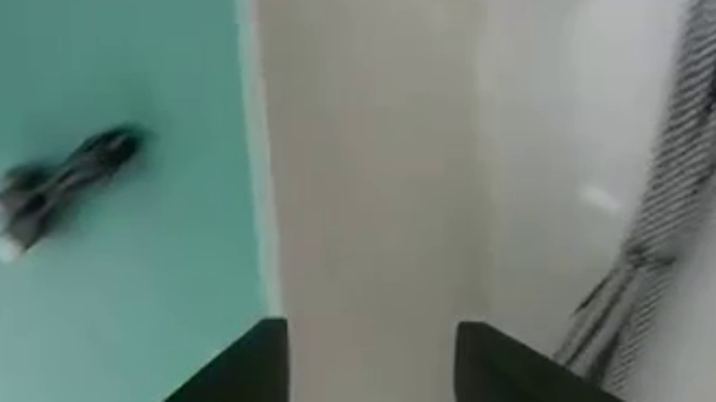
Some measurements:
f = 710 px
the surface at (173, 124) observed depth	0.28m
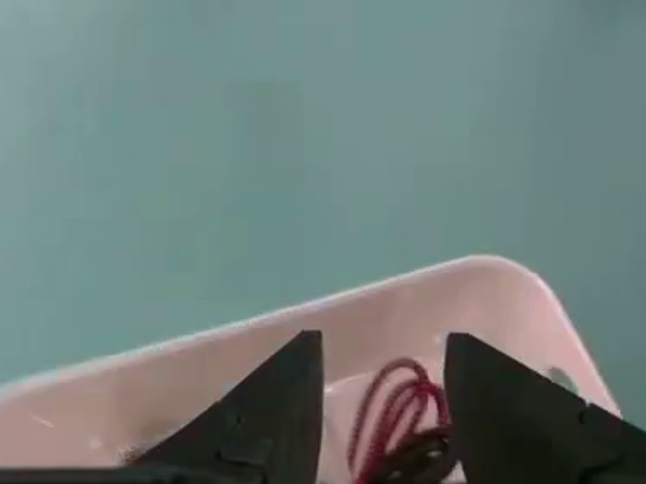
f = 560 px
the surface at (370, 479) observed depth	0.23m
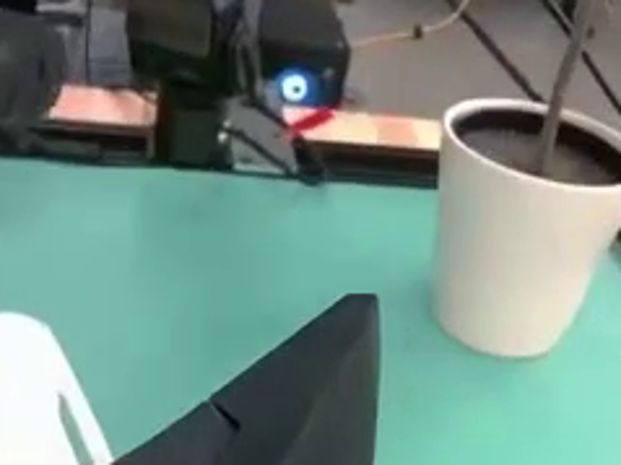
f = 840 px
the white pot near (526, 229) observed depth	0.49m
